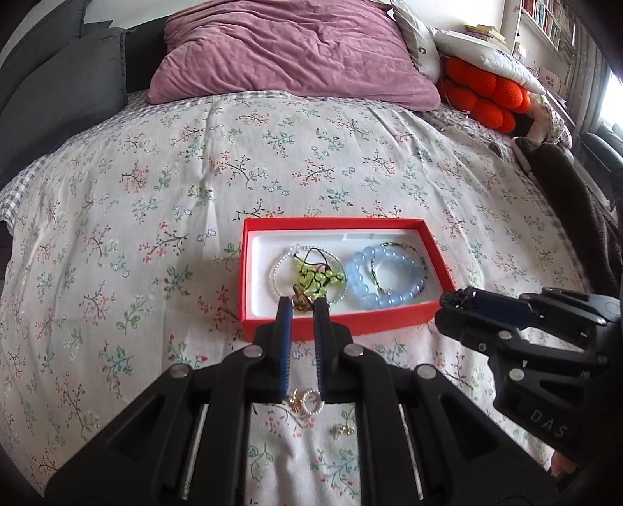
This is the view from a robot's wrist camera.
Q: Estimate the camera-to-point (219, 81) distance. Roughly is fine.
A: 44 centimeters
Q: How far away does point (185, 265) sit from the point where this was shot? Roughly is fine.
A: 22 centimeters
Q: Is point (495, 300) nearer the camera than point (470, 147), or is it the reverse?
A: point (495, 300)
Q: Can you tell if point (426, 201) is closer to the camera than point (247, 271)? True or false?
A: false
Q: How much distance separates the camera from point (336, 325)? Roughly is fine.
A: 10 centimeters
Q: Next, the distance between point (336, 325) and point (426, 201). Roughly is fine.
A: 30 centimeters
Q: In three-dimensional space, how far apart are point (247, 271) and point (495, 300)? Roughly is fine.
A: 18 centimeters
